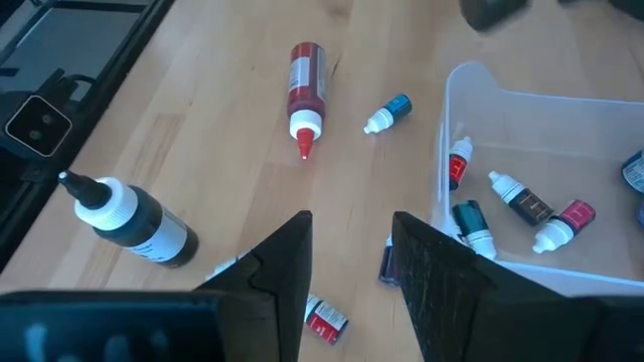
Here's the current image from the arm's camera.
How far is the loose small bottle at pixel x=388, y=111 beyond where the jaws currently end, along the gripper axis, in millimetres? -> Roughly 194 mm ahead of the tips.
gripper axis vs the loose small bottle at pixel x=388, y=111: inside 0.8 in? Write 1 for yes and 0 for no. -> 0
